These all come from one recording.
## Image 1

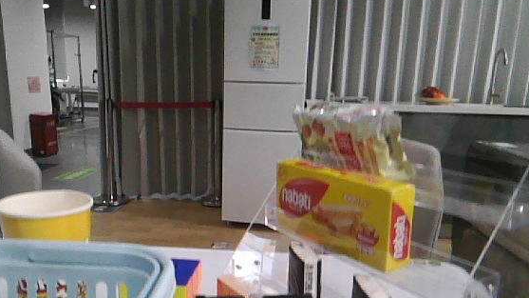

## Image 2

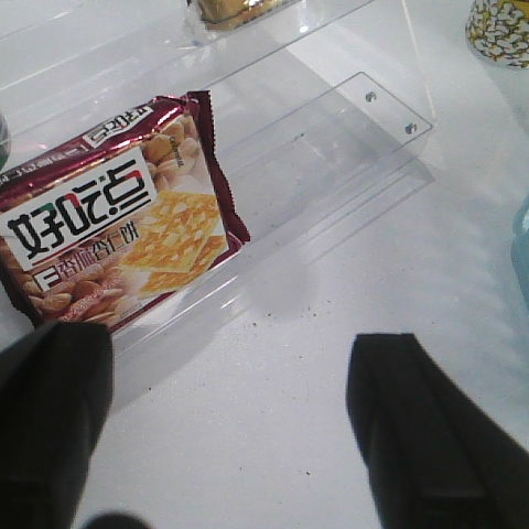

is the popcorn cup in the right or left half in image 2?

right

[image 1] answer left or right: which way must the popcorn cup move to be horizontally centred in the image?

right

